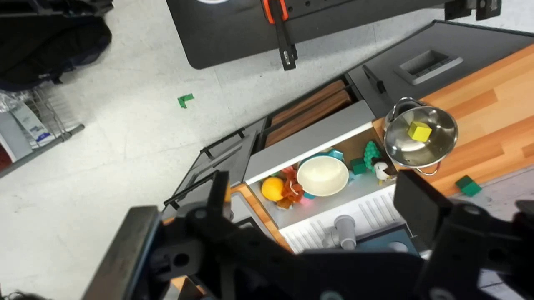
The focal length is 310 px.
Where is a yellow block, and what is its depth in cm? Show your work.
Position in the image: (419, 131)
Edge pixels: (409, 128), (429, 134)
Apparent size = sqrt((429 - 409)**2 + (134 - 128)**2) = 21 px
True size ~ 4.3 cm
Depth = focal length * true size / apparent size = 310 * 4.3 / 21 = 63.5 cm
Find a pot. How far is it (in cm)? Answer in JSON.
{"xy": [416, 154], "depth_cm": 65.6}
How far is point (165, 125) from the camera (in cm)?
137.0
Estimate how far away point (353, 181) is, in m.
0.824
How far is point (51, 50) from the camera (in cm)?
108.5
